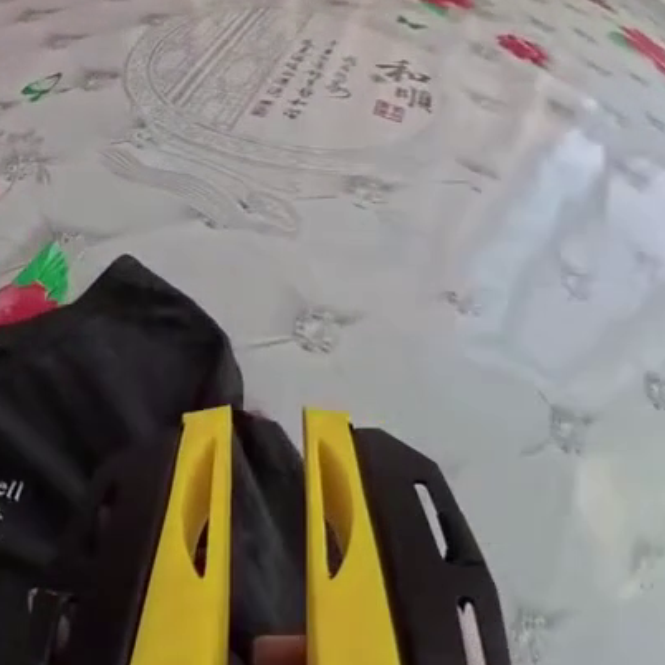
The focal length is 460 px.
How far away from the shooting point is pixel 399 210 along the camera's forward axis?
0.406 m

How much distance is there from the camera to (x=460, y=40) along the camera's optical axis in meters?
0.607

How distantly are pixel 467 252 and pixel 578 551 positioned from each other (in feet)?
0.831

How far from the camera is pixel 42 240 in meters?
0.329

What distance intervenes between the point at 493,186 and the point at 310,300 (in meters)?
0.242

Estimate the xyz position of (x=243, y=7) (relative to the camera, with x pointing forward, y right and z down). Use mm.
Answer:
(559, -98, -451)

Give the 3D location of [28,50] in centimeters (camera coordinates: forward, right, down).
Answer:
(46.4, -36.1, -38.8)

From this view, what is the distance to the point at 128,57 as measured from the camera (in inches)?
18.46

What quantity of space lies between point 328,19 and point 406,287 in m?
0.443

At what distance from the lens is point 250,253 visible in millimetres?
355

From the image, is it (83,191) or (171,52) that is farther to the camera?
(171,52)

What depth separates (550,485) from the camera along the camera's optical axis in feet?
1.029

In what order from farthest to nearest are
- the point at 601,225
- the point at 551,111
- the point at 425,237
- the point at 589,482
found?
1. the point at 551,111
2. the point at 601,225
3. the point at 425,237
4. the point at 589,482

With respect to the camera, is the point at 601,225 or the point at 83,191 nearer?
the point at 83,191

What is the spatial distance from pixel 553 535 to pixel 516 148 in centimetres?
40.1

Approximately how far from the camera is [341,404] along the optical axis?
1.013ft

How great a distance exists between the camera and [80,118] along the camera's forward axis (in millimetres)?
407

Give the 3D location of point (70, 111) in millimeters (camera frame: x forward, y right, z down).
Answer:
(410, -257, -243)

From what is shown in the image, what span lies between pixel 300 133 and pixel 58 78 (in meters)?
0.291

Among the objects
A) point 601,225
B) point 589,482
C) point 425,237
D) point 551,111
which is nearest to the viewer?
point 589,482

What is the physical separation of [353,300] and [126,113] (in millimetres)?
301

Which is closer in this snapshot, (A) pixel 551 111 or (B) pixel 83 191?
(B) pixel 83 191

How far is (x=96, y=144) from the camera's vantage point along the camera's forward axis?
390 mm
